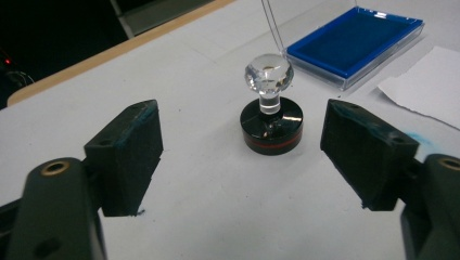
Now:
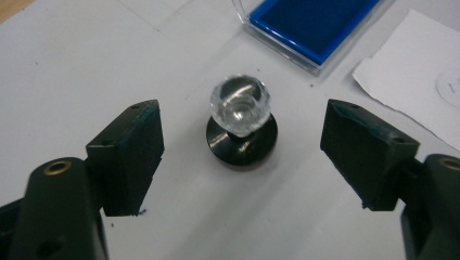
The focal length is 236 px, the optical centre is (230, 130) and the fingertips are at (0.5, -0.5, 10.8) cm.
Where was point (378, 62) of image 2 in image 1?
[404, 80]
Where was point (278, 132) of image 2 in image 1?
[302, 130]
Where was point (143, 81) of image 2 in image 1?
[195, 93]
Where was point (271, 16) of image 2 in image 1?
[305, 49]
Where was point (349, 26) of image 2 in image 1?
[374, 54]
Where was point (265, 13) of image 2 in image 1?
[300, 47]
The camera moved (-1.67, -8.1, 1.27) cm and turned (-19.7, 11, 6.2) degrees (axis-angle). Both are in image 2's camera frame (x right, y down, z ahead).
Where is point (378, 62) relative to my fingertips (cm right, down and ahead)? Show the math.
Same point in image 1: (404, 80)
Lens distortion: small
With the camera's turn undone = (404, 80) rotated by (19.7, -11, -6.2) degrees = (351, -21)
Shift in y = -21 - 62 = -83 px
Pixels from centre = -21 - 130 = -151 px
Depth = (focal length * move down - pixels from centre * move ahead) / shift = (236 * (-8.1) - (-151) * 1.27) / (-83) = (-1911.6 - (-191.77)) / (-83) = -1719.83 / (-83) = 20.7 cm
Right of the camera = (x - centre x) * depth / focal length = (378 - 230) * 20.7 / 236 = 13.0 cm
Down from the camera = (y - centre y) * depth / focal length = (62 - 130) * 20.7 / 236 = -6.0 cm
Offset = (right, down, depth) - fingertips = (13.0, -6.0, 20.7) - (0.5, -0.5, 10.8) = (12.5, -5.5, 9.9) cm
Between the fingers? no
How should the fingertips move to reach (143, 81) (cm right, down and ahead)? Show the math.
Same point in image 1: (195, 93)
Lens distortion: small
With the camera's turn undone = (195, 93) rotated by (19.7, -11, -6.2) degrees = (129, 4)
Shift in y = 4 - 81 = -77 px
Pixels from centre = 4 - 130 = -126 px
Depth = (focal length * move down - pixels from centre * move ahead) / shift = (236 * (-8.1) - (-126) * 1.27) / (-77) = (-1911.6 - (-160.02)) / (-77) = -1751.58 / (-77) = 22.7 cm
Right of the camera = (x - centre x) * depth / focal length = (143 - 230) * 22.7 / 236 = -8.4 cm
Down from the camera = (y - centre y) * depth / focal length = (81 - 130) * 22.7 / 236 = -4.7 cm
Offset = (right, down, depth) - fingertips = (-8.4, -4.7, 22.7) - (0.5, -0.5, 10.8) = (-8.9, -4.2, 11.9) cm
Between the fingers? no
